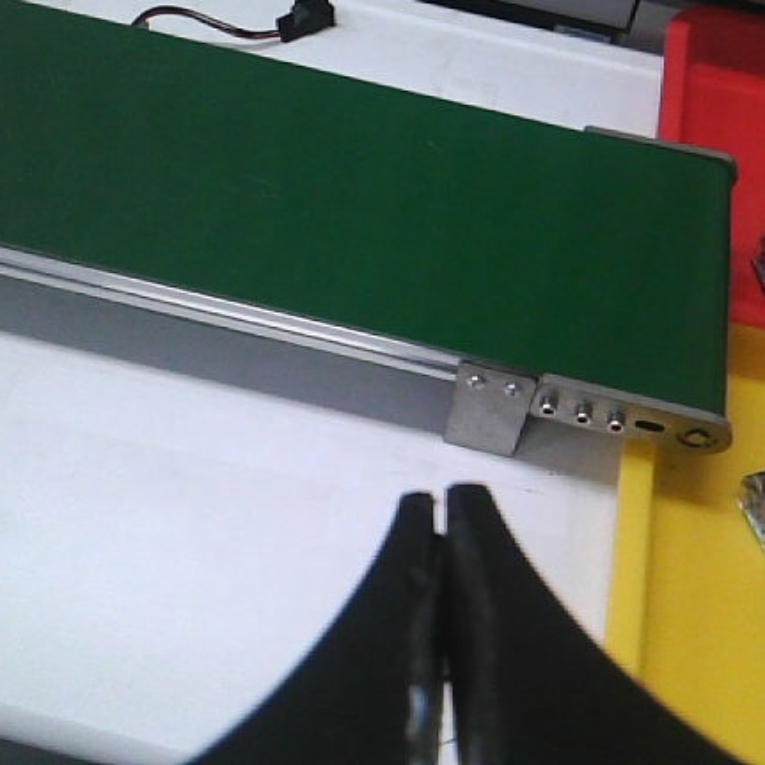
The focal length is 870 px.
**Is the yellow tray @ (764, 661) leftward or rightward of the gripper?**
For the yellow tray @ (764, 661), it's right.

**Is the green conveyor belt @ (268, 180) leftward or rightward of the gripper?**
For the green conveyor belt @ (268, 180), it's left.

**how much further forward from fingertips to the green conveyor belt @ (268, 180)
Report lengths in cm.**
It's 29.7 centimeters.

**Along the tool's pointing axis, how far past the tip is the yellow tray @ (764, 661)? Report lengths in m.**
Roughly 0.192 meters ahead of the tips.

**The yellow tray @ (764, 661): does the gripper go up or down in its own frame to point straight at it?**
Move the gripper down.

